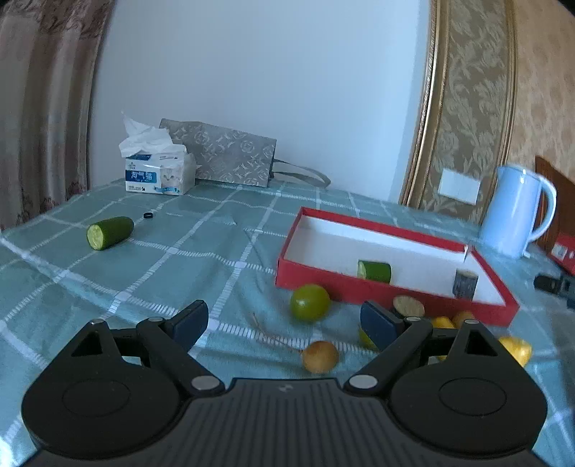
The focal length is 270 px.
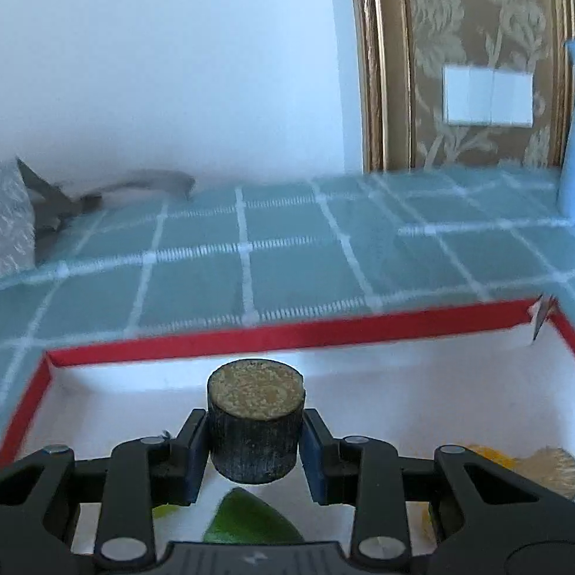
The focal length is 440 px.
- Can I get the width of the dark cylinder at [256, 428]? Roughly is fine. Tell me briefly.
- 0.03 m, roughly.
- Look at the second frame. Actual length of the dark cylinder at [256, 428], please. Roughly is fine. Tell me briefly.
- 0.04 m end to end.
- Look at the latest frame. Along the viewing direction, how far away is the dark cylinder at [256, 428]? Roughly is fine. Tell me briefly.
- I'd estimate 0.13 m.
